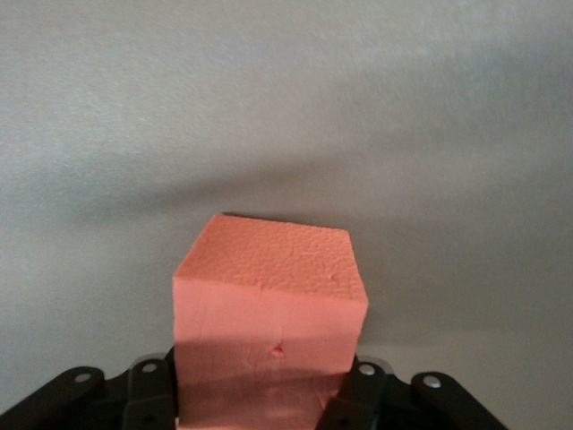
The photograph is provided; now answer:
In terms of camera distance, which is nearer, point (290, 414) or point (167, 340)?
point (290, 414)

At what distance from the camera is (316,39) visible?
0.13m

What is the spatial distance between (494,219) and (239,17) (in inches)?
5.18

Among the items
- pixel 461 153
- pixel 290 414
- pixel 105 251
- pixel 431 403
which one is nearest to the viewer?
pixel 431 403

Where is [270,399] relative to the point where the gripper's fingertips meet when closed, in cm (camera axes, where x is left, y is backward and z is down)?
(-0.4, 4.8, -0.2)

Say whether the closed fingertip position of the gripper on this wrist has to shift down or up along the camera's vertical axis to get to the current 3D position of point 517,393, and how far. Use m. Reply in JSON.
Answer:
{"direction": "down", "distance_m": 0.025}

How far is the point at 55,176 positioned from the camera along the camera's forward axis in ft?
0.51

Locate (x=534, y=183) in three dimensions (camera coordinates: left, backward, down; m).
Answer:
(-0.100, -0.140, -0.015)

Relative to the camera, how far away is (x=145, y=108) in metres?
0.14

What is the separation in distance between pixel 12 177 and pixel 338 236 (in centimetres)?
15.1

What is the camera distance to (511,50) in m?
0.13

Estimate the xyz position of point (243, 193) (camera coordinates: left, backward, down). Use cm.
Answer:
(2.0, -15.2, -1.1)

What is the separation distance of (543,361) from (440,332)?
52 mm

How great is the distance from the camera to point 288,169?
14.7 cm

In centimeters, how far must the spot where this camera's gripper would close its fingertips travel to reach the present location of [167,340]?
5.6

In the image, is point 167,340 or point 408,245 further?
point 167,340

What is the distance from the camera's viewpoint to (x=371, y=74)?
13.3 centimetres

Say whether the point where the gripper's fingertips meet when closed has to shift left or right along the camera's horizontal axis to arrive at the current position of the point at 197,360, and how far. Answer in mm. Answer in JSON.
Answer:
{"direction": "left", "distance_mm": 19}

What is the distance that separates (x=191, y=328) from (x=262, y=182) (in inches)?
2.66

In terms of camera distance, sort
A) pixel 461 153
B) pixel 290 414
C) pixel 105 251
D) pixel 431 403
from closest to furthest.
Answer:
1. pixel 431 403
2. pixel 290 414
3. pixel 461 153
4. pixel 105 251

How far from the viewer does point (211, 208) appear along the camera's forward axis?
155 millimetres

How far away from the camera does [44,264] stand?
0.565 feet

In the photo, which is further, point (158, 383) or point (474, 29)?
point (474, 29)

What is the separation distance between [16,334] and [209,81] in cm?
17.3

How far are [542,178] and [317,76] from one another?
10.0 centimetres

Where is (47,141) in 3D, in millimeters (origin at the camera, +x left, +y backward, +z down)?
(107, -152, -34)

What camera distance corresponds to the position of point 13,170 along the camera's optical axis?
158 millimetres
